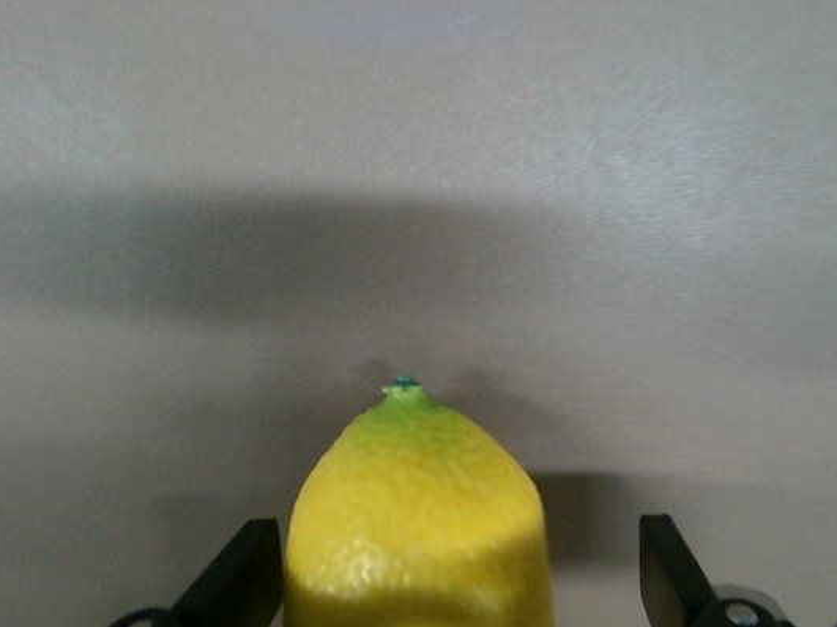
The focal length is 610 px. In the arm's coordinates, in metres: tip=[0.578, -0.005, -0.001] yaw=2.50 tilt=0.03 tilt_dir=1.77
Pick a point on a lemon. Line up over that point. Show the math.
Lemon: pixel (420, 572)
Where the gripper would land: (461, 525)
Offset right in the image ≈ -0.005 m
Offset up in the image ≈ 0.017 m (measured in the arm's xy plane; from this camera angle, the point appears below the landing spot)
Image right, in the arm's axes = (cos(yaw), sin(yaw)) = (cos(2.50), sin(2.50)) = (-0.801, 0.598)
Image up, in the arm's axes = (-sin(yaw), cos(yaw)) = (-0.598, -0.801)
Move = offset right · image right + offset up · image up = -0.005 · (-0.801, 0.598) + 0.017 · (-0.598, -0.801) = (-0.006, -0.017) m
New position = tip + move = (0.578, -0.005) + (-0.006, -0.017) = (0.572, -0.022) m
Length of the move = √((-0.006)² + (-0.017)²) = 0.018 m
Lined up already (within 0.02 m)? 0.018 < 0.02, so yes
